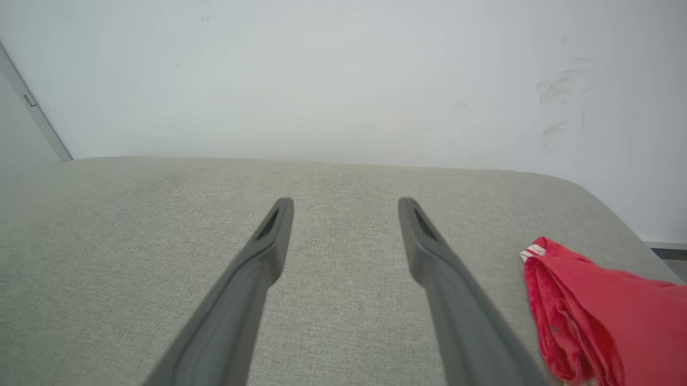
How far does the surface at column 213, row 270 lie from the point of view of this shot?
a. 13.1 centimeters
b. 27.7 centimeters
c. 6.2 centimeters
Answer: b
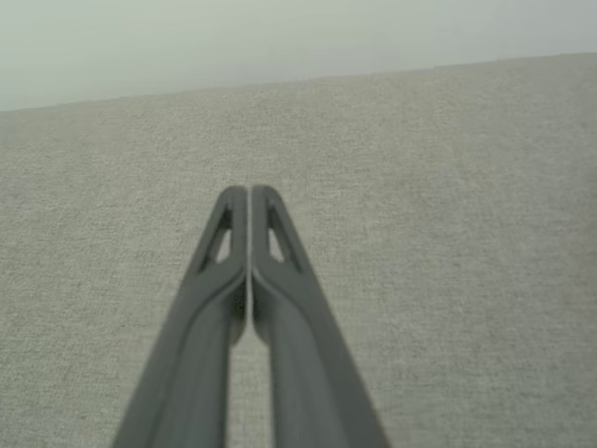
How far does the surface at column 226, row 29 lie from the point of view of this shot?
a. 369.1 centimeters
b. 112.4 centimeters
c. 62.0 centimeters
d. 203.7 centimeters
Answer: c
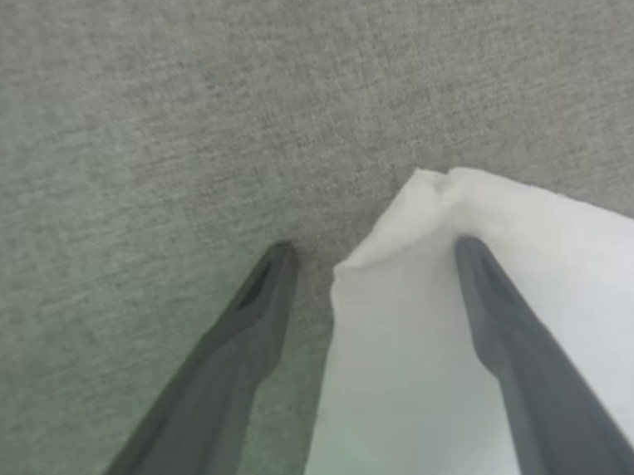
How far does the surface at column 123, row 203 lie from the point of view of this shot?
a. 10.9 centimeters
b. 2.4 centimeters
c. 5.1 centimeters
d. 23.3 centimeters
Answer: a
